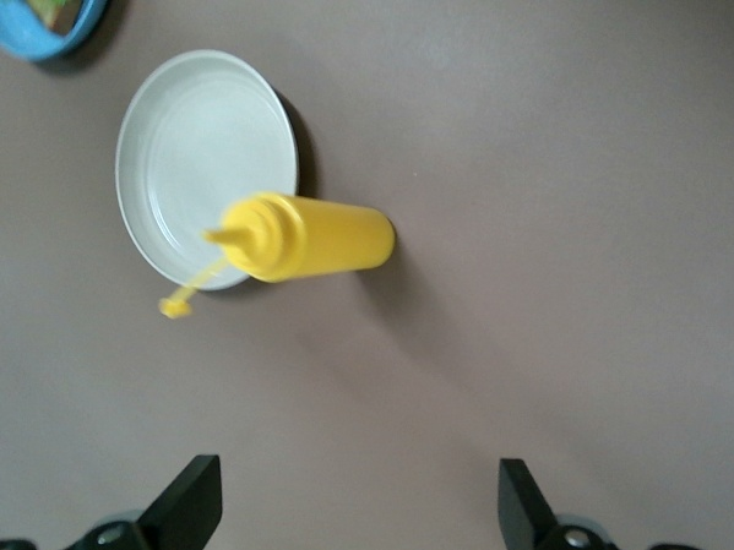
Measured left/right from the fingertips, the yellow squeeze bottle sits 4.6 centimetres left.
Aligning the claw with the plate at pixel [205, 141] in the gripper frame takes 15.5 centimetres left and 16.6 centimetres up.
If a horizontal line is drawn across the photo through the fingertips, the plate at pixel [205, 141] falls above it.
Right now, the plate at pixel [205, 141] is 35.9 centimetres from the gripper tips.
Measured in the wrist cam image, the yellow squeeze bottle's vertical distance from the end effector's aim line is 8.0 centimetres up.
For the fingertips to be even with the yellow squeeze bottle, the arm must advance 8.2 centimetres.
